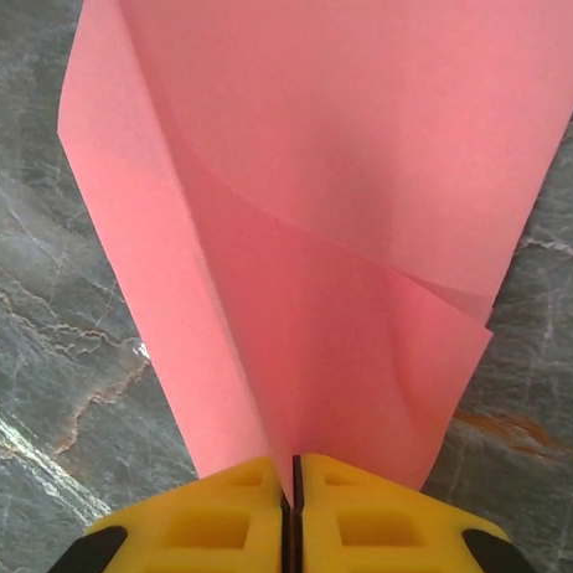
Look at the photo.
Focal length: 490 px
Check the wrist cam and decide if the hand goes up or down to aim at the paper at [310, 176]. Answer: up
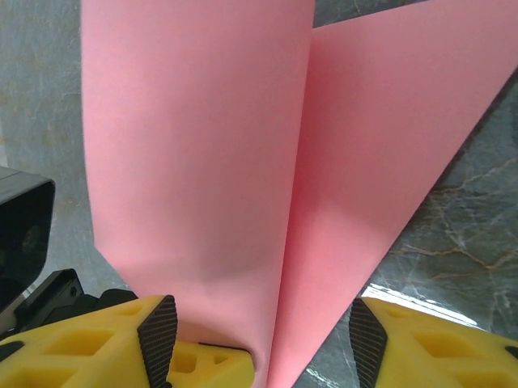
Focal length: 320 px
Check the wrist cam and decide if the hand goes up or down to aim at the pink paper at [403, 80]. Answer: up
